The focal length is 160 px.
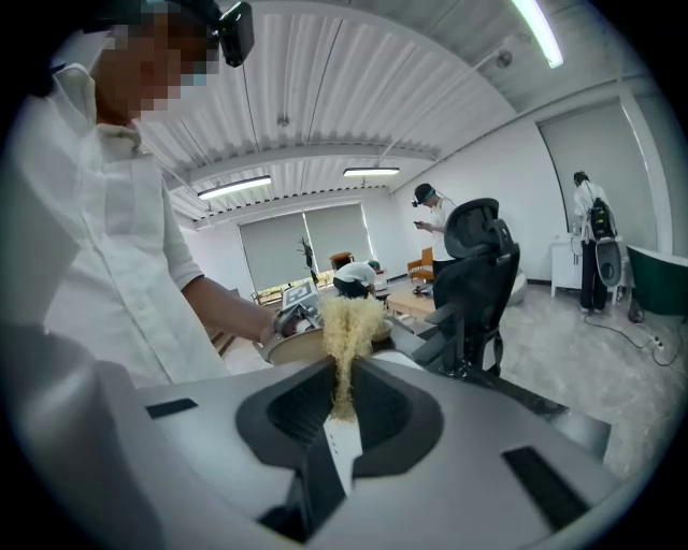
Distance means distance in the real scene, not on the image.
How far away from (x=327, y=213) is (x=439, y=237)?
3175mm

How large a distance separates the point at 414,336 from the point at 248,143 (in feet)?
9.146

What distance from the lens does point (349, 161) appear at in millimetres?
2764

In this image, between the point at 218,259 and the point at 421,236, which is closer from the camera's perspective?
the point at 218,259

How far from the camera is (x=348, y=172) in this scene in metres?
2.599

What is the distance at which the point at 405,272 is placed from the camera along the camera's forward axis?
186.46 inches

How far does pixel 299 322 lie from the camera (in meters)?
0.242

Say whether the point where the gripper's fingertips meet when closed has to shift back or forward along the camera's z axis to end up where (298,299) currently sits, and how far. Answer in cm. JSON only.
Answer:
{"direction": "forward", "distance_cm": 16.0}

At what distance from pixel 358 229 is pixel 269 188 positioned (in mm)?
2476

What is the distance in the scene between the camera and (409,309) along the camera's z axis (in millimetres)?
1699

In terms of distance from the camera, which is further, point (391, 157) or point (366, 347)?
point (391, 157)

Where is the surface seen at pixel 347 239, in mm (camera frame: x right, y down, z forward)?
(44, -1031, 4313)

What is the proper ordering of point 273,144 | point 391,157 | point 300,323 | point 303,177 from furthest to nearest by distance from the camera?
point 303,177 → point 391,157 → point 273,144 → point 300,323

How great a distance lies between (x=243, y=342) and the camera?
272.2cm

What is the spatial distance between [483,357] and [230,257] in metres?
4.588

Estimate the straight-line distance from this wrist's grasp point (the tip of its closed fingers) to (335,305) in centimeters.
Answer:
3.3

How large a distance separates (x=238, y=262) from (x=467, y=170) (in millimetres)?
5458

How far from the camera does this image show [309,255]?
147.72 inches

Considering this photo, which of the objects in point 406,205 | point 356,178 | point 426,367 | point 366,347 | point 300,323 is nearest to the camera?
point 366,347

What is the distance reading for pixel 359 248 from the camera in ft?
14.513

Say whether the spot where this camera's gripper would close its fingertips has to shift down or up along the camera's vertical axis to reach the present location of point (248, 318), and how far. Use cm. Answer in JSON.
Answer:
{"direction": "down", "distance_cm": 2.8}

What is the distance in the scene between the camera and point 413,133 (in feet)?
7.051

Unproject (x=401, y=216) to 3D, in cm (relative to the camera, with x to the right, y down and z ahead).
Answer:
(166.9, -182.9, 457.0)

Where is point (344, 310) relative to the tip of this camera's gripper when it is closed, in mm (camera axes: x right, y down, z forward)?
(6, -29, 6)

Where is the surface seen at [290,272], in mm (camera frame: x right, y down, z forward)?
(-1391, -117, 3941)

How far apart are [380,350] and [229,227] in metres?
4.424

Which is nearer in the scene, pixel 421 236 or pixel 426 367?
pixel 426 367
